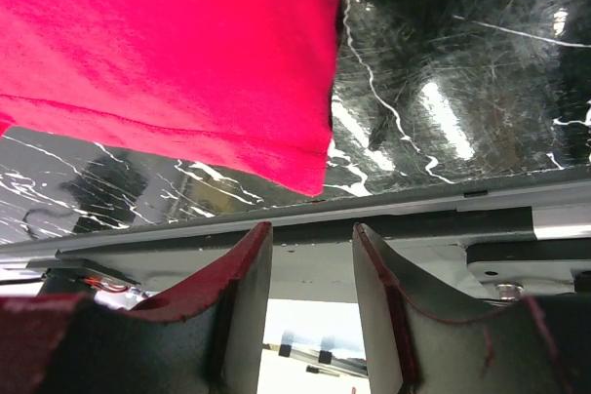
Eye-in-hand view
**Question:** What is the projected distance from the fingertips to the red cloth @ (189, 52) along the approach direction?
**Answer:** 16 mm

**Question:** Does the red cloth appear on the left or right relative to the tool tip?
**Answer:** left

